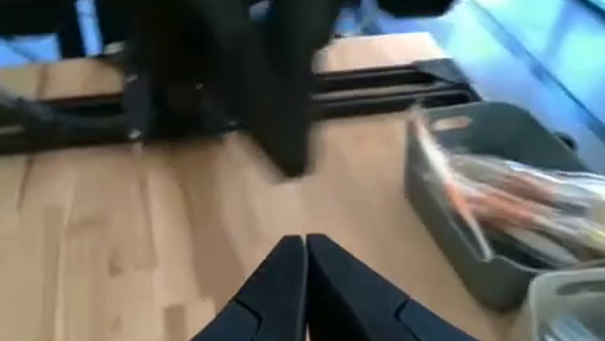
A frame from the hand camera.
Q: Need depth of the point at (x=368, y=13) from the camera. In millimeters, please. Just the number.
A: 215
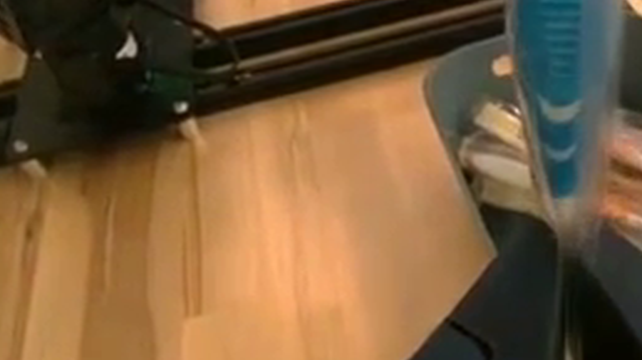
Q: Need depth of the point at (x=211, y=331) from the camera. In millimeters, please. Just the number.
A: 477
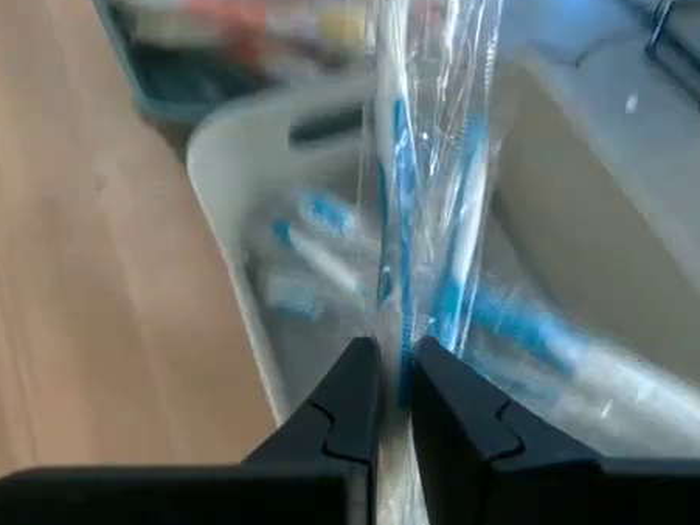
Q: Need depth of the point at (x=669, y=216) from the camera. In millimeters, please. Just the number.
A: 1272
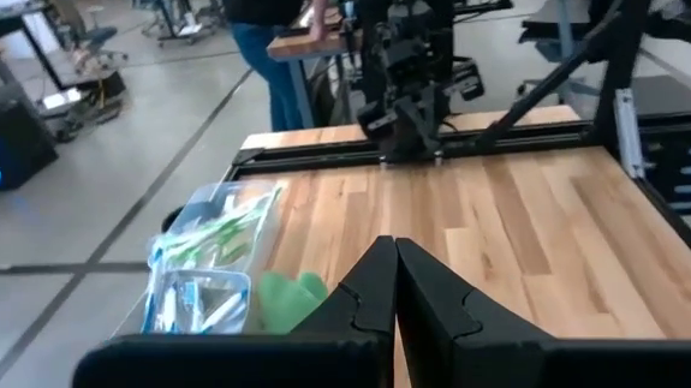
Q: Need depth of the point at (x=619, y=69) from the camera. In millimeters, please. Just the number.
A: 648
